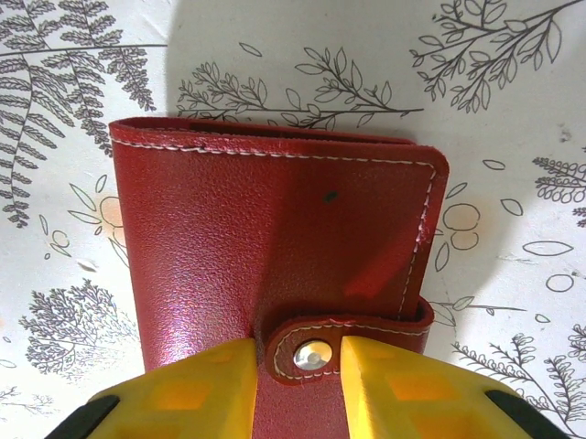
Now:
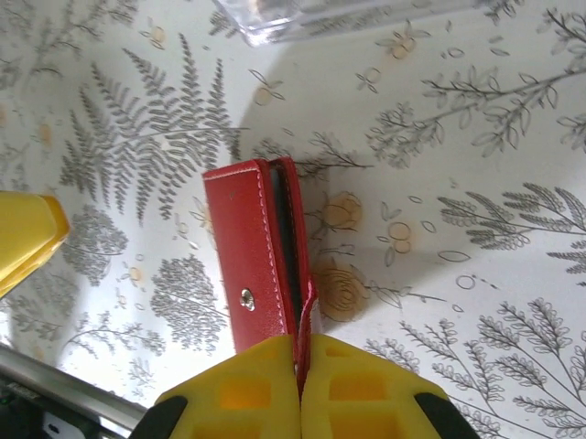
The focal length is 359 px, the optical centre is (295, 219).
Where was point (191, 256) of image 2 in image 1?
[87, 282]
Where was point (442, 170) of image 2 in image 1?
[548, 112]
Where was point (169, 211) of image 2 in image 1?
[25, 213]
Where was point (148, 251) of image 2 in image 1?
[4, 281]
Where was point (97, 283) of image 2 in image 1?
out of view
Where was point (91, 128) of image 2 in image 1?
out of view
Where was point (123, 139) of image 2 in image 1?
out of view
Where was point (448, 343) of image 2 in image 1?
[521, 362]
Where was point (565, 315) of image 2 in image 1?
out of view
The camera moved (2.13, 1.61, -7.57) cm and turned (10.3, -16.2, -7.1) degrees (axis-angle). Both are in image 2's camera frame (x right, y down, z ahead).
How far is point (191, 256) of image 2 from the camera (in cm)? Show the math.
Match in image 1: (87, 282)
Lens distortion: small
Corrected for the turn = (87, 282) rotated by (-10.3, 16.2, 7.1) degrees = (192, 321)
Shift in y = 321 - 256 = 65 px
Pixels from centre = 321 - 219 = 102 px
Depth = (focal length × move down - pixels from centre × move ahead) / shift = (359 × 1.61 - 102 × (-7.57)) / 65 = (577.99 - (-772.14)) / 65 = 1350.13 / 65 = 20.8 cm
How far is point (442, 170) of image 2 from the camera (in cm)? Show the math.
Match in image 1: (548, 112)
Lens distortion: small
Corrected for the turn = (548, 112) rotated by (-10.3, 16.2, 7.1) degrees = (741, 205)
Shift in x = 741 - 442 = 299 px
Pixels from centre = 741 - 295 = 446 px
Depth = (focal length × move right - pixels from centre × move ahead) / shift = (359 × 2.13 - 446 × (-7.57)) / 299 = (764.67 - (-3376.22)) / 299 = 4140.89 / 299 = 13.8 cm
